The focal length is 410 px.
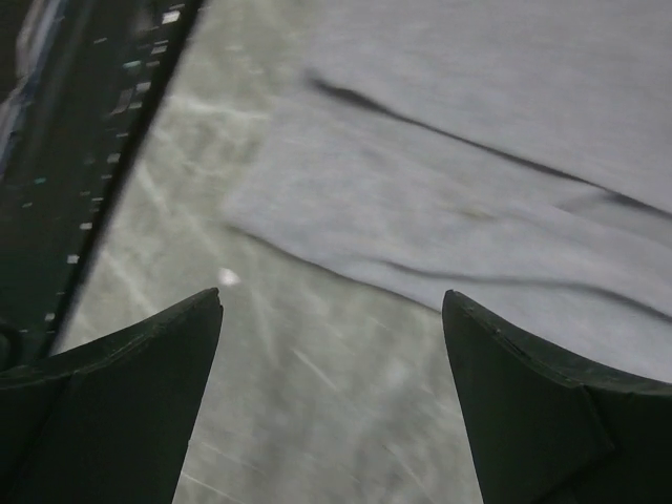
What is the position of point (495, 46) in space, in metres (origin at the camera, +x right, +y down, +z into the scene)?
(0.073, -0.098, 0.197)

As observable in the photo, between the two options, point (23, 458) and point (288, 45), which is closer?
point (23, 458)

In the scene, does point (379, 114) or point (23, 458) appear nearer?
point (23, 458)

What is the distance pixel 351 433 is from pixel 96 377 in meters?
0.168

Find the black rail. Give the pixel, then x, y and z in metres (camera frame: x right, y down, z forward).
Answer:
(84, 126), at (-0.142, -0.068, 0.224)

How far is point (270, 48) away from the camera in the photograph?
0.210 metres

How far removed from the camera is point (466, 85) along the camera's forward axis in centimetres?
20.0

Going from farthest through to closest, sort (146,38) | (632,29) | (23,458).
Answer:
1. (146,38)
2. (632,29)
3. (23,458)

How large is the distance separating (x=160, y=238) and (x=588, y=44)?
23.6cm

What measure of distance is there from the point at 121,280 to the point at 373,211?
5.71 inches

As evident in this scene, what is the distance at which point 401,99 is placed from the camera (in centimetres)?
20.4

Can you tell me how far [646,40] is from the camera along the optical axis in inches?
7.44

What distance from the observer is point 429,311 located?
0.210m

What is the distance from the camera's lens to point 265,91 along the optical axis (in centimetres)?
21.2

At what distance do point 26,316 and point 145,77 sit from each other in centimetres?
15.3

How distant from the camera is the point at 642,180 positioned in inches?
7.61

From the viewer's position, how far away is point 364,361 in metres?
0.216

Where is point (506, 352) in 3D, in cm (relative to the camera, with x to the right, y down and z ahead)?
(3.5, 2.2, 9.0)
